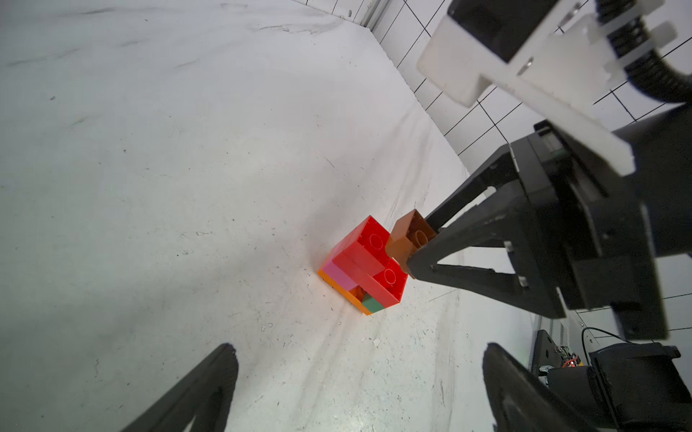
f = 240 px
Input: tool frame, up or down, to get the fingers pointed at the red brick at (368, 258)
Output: down
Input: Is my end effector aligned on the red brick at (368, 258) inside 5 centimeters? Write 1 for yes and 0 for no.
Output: 1
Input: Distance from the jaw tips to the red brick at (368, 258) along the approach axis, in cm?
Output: 9.0
